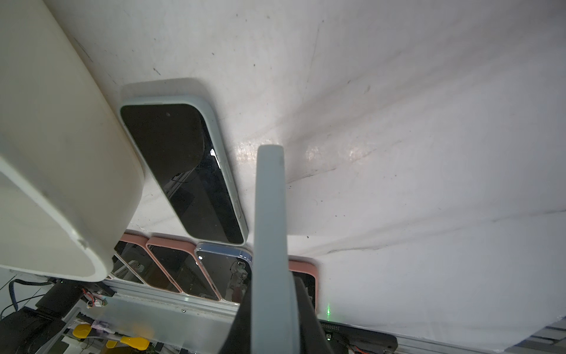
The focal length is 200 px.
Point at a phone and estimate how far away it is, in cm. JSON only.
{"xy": [172, 127], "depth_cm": 13.9}
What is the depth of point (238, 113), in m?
0.132
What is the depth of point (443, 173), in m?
0.127
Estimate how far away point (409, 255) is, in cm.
17.9
